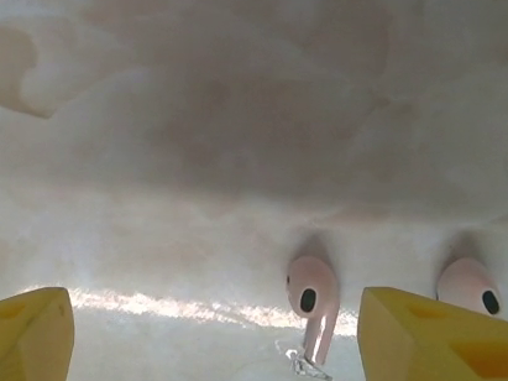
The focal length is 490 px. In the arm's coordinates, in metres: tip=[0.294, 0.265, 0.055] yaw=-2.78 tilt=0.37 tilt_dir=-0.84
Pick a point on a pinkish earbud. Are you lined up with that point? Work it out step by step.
Pinkish earbud: at (313, 286)
Where the gripper would land: (236, 234)
Error right in the picture ≈ 0.021 m
Error up in the picture ≈ -0.008 m
Picture right, in the arm's axes = (cos(yaw), sin(yaw)) = (cos(-2.78), sin(-2.78)) = (-0.935, -0.354)
Picture up, in the arm's axes = (-sin(yaw), cos(yaw)) = (0.354, -0.935)
Move = error right × picture right + error up × picture up = 0.021 × (-0.935, -0.354) + (-0.008) × (0.354, -0.935) = (-0.022, 0.000) m
New position = tip + move = (0.294, 0.265) + (-0.022, 0.000) = (0.272, 0.265) m
Distance to move = √((-0.022)² + 0.000²) = 0.022 m
Lined up (within 0.02 m)? 0.022 ≥ 0.02, so no
